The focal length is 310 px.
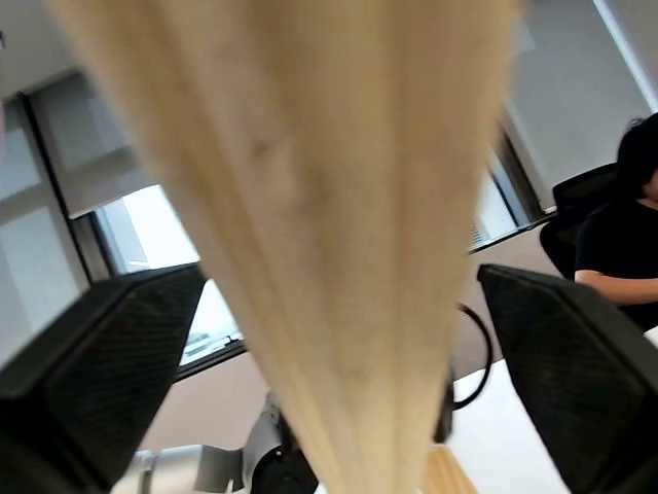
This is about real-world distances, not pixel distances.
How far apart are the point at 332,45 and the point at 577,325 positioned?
64mm

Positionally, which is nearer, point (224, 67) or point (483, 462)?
point (224, 67)

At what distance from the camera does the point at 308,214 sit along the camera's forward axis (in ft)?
0.13

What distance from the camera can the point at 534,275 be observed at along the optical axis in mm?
78

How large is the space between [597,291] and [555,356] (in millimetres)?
16

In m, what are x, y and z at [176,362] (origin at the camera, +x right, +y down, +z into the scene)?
(-0.042, 0.027, 0.082)

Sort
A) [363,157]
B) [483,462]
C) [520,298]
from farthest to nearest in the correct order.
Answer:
[483,462] → [520,298] → [363,157]

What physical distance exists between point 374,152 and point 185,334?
6.8 centimetres

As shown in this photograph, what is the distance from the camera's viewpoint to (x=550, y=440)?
2.67 inches

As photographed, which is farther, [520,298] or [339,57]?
[520,298]

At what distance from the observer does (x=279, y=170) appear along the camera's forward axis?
0.04 metres

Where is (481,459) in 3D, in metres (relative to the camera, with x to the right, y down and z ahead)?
(0.247, 0.335, 0.526)

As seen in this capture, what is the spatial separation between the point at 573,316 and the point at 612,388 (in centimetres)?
1.4

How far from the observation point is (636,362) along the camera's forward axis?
0.157ft

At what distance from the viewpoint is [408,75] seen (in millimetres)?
50

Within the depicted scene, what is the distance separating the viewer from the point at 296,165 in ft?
0.13

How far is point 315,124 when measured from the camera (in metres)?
0.04

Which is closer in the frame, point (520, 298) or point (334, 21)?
point (334, 21)

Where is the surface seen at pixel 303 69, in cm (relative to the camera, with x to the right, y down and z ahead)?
(-0.5, -2.8, 4.6)

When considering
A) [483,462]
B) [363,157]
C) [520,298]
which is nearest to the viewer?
[363,157]

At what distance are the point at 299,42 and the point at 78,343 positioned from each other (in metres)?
0.06

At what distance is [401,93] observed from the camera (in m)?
0.05

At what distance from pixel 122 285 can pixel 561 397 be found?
0.09m
